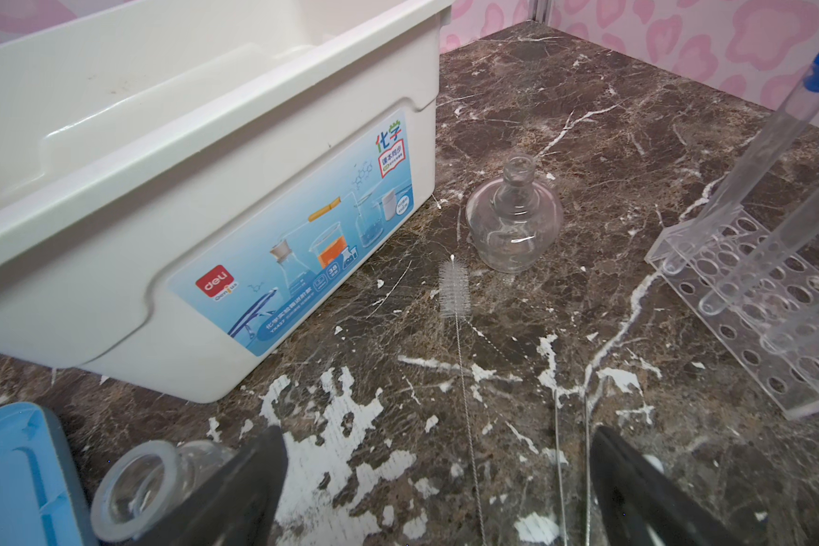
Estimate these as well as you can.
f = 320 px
[request] Pulling the white bin at (216, 121) toward the side edge of the photo it's farthest from: left or right?
[reply] right
[request] Would sliding the blue label at (254, 284) a little leftward in the image bring it nearer to the thin brush at (454, 274)?
[reply] no
[request] Suppose something hits the blue label at (254, 284) on the side next to the thin brush at (454, 274). Does the blue label at (254, 284) move left or right in the image?
[reply] left
